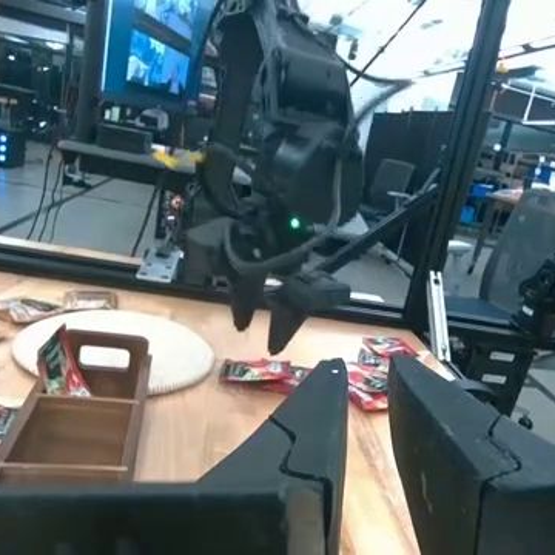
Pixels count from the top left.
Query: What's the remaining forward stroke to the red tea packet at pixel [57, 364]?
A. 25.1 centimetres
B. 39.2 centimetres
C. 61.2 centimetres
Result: A
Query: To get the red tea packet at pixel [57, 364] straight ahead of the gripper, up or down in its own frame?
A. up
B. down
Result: B
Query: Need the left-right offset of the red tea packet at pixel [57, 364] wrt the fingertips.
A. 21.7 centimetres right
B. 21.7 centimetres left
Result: B
